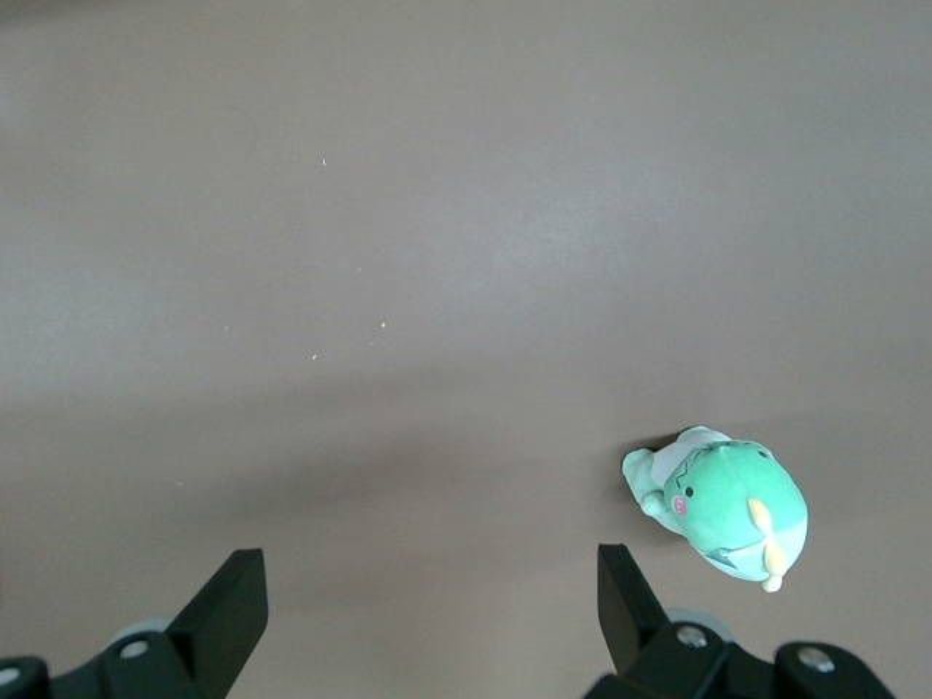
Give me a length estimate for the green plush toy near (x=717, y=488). 14.8 centimetres.
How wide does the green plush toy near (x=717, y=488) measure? 9.6 centimetres.
